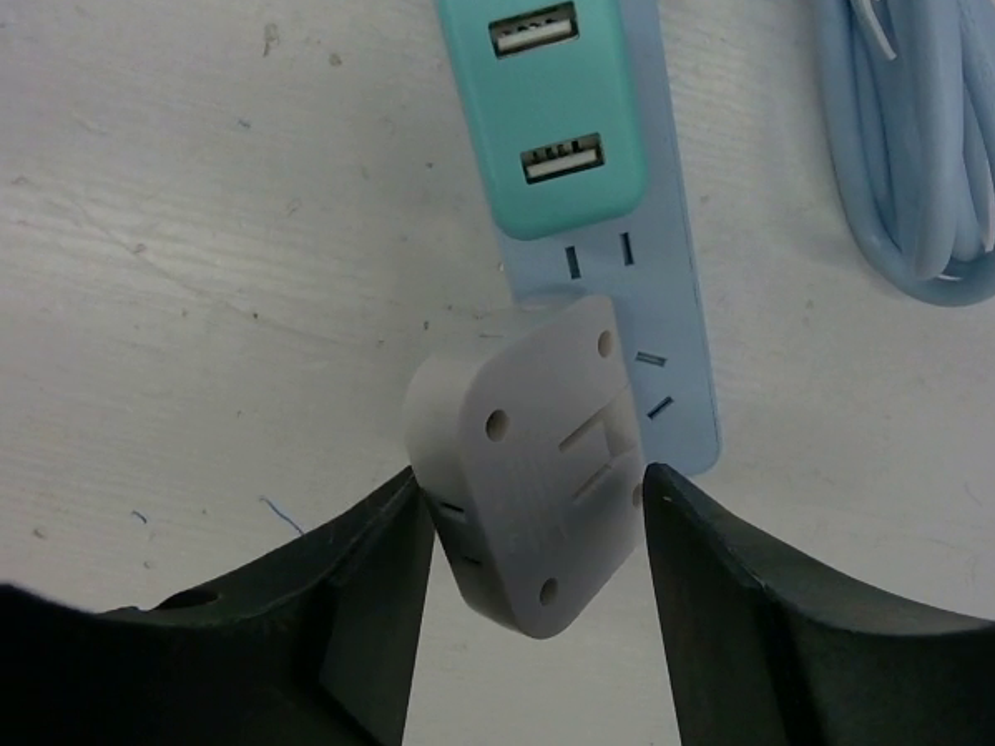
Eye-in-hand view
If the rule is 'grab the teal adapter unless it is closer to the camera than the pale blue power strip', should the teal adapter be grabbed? No.
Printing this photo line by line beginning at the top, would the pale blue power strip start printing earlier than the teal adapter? No.
